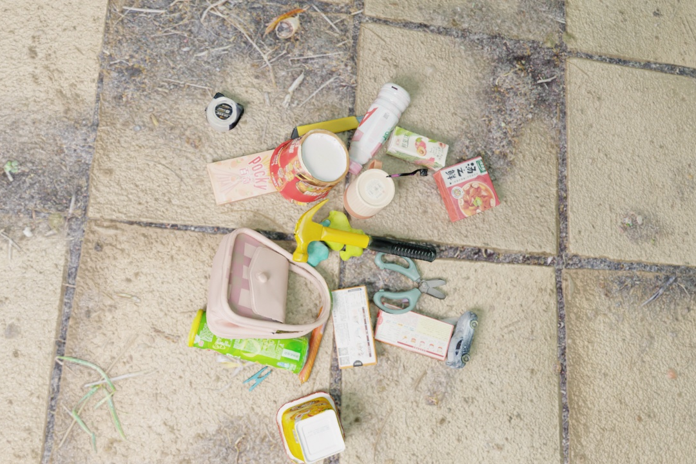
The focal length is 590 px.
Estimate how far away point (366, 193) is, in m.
1.137
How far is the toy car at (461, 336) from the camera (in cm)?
119.5
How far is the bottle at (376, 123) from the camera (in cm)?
121.5
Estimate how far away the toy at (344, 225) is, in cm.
118.8
